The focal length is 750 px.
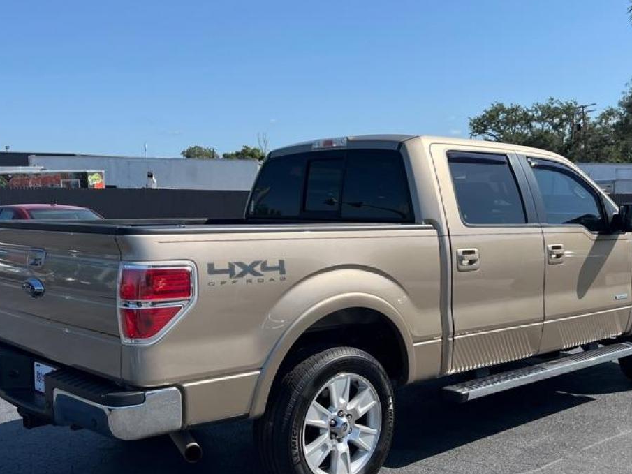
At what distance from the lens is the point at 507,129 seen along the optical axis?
220 feet

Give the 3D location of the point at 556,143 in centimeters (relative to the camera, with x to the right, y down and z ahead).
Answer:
(2110, -820, 6555)

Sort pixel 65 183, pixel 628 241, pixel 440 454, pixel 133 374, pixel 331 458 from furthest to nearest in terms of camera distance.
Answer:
pixel 65 183 → pixel 628 241 → pixel 440 454 → pixel 331 458 → pixel 133 374

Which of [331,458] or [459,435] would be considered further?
[459,435]

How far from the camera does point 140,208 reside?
3657 centimetres

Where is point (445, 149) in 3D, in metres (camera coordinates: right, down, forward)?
(0.85, -0.57, 4.90)

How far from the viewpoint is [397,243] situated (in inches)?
167

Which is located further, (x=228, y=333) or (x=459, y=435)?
(x=459, y=435)

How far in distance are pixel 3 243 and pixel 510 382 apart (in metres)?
3.21

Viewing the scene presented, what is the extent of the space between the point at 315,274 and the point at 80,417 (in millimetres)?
1309

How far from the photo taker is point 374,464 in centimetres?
416

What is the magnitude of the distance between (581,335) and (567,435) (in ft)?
2.70

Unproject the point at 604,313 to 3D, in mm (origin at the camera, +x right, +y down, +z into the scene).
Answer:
(2272, 604, 5793)

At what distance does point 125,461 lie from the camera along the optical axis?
474cm

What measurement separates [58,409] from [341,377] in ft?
4.62

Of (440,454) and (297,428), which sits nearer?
(297,428)

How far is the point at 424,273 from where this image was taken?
14.4ft

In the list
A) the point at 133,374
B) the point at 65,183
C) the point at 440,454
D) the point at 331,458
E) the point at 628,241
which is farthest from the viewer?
the point at 65,183

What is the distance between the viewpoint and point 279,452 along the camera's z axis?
3729 millimetres

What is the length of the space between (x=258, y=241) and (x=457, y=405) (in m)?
3.07

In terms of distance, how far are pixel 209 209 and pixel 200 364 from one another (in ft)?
114

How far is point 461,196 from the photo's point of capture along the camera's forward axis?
486 centimetres

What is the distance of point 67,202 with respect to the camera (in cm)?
3480
